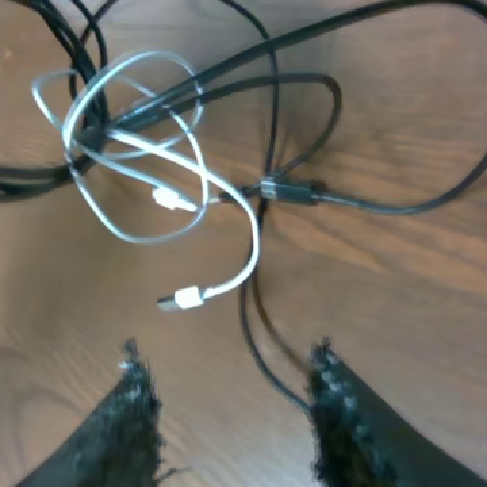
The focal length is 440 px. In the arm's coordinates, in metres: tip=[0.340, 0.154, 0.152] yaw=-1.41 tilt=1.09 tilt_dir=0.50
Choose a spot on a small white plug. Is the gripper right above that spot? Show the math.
Small white plug: at (169, 200)
Going straight down, the gripper lands at: (399, 466)
Gap right in the picture ≈ -0.149 m
Gap up in the picture ≈ 0.214 m
Picture right, in the arm's axes = (cos(yaw), sin(yaw)) = (cos(-1.41), sin(-1.41)) = (0.160, -0.987)
Picture up, in the arm's axes = (-sin(yaw), cos(yaw)) = (0.987, 0.160)
Move = gap right × picture right + gap up × picture up = -0.149 × (0.160, -0.987) + 0.214 × (0.987, 0.160) = (0.187, 0.181) m
Target = tip + move = (0.340, 0.154) + (0.187, 0.181) = (0.527, 0.335) m
Length of the move = √(0.187² + 0.181²) = 0.260 m
Lined up (within 0.02 m)? 0.260 ≥ 0.02, so no
